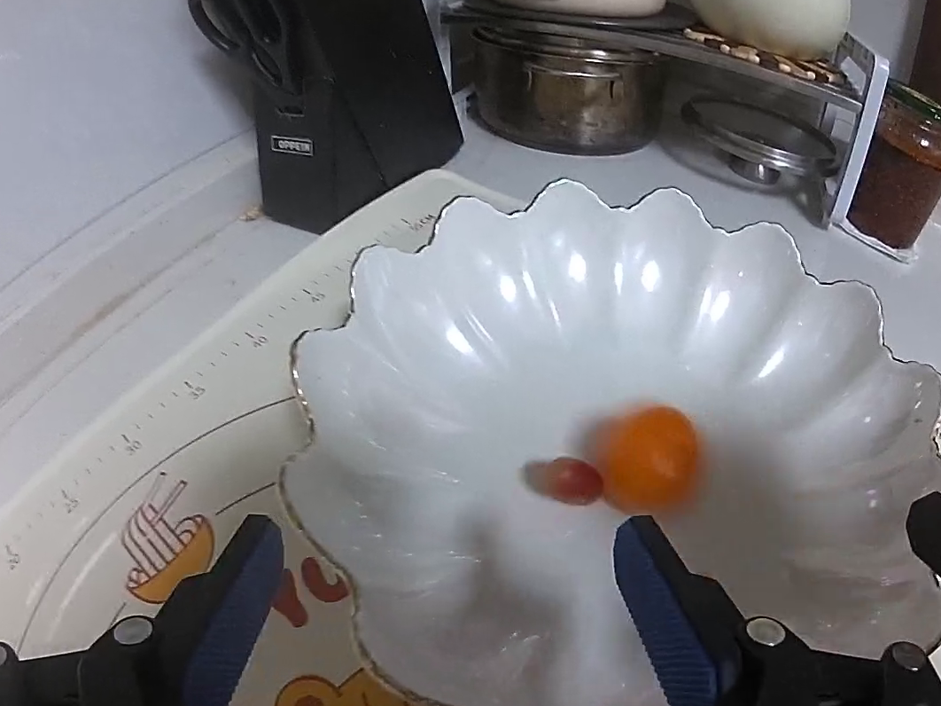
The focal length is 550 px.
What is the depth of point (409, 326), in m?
0.254
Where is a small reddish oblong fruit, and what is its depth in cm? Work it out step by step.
Pixel: (565, 480)
Opposite edges: (525, 480), (602, 480)
Span in pixels = 602 - 525 = 77 px
True span ≈ 3.4 cm
Depth = focal length * true span / span in pixels = 550 * 3.4 / 77 = 24.3 cm
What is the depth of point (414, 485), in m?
0.225
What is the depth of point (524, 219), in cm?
28.3
